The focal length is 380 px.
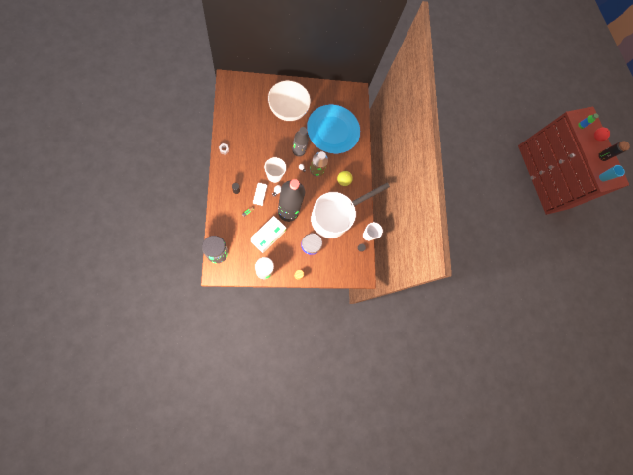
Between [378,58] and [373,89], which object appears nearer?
[378,58]

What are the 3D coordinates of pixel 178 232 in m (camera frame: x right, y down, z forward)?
(-0.837, -0.033, 2.295)

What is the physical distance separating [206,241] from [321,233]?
45.3cm

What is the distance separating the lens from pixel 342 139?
5.526ft

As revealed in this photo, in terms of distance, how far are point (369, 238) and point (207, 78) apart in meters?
1.77

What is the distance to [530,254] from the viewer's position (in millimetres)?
2595

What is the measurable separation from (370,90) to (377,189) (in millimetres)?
1482

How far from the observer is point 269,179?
158.1 cm

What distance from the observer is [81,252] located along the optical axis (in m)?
2.19

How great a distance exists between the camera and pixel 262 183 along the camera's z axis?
1.59 m

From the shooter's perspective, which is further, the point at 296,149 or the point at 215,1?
the point at 296,149

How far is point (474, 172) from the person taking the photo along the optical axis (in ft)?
8.81

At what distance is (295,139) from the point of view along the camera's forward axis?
152.1 cm

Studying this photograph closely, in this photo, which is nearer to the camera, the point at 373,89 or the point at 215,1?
the point at 215,1

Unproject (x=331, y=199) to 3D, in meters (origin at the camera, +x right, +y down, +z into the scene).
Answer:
(0.064, -0.160, 1.590)

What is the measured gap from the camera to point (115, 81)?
2464mm

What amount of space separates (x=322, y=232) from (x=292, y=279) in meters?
0.23
